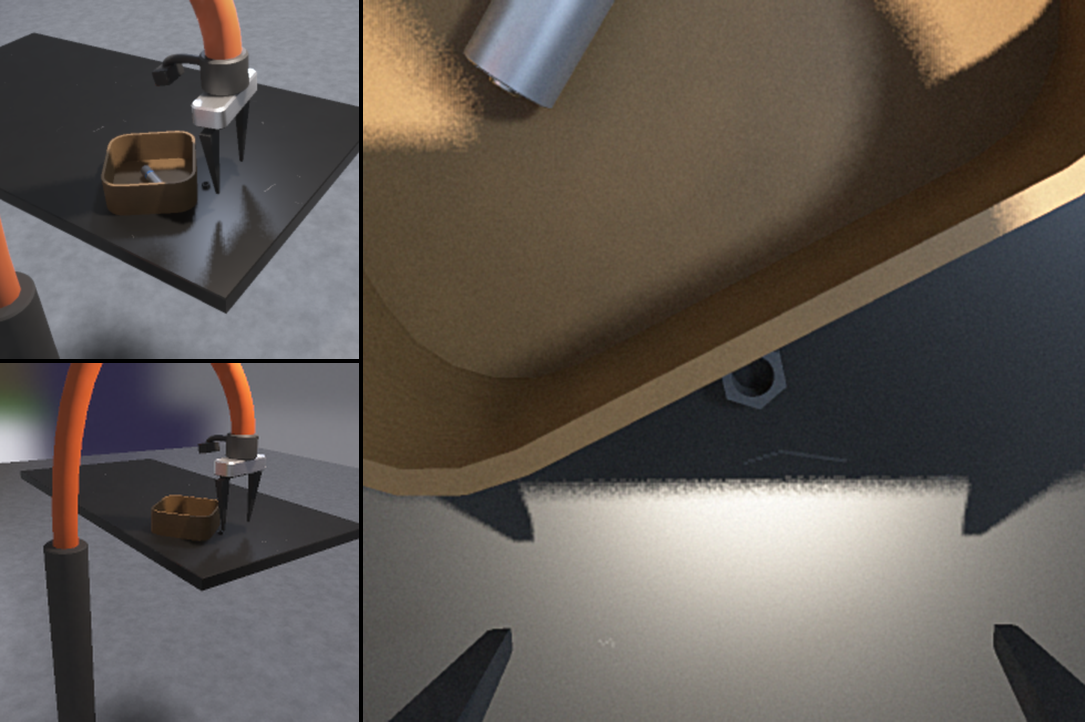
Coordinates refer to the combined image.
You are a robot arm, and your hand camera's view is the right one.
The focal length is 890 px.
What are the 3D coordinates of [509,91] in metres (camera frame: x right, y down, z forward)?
(-0.040, -0.050, 0.166)

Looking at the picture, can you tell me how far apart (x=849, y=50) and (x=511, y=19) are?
0.210 feet

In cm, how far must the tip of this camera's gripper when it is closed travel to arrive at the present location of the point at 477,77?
12.2

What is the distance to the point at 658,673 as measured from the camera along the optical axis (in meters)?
0.211

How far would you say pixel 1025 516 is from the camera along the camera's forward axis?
0.655 ft

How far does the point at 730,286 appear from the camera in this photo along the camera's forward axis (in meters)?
0.184

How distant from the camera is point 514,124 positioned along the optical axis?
0.586ft

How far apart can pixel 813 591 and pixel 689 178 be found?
9.8 centimetres

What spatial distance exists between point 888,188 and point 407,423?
102mm

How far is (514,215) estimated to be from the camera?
0.183 metres

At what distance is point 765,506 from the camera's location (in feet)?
0.657

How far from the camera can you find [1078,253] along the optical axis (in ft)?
0.608

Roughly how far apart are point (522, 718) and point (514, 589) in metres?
0.034

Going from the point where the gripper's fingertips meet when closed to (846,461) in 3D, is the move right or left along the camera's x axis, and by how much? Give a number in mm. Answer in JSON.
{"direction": "right", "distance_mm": 22}

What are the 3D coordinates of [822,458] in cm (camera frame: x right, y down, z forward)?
(2.2, 2.2, 19.7)

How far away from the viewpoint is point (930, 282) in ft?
0.615

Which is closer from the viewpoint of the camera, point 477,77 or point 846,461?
point 477,77

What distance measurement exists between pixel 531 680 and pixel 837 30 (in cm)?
16.0

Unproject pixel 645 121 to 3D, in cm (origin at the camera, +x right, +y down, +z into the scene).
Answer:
(-1.6, -4.8, 17.8)

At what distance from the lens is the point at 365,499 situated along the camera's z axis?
20.2cm

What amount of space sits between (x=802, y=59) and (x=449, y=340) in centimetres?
9.3
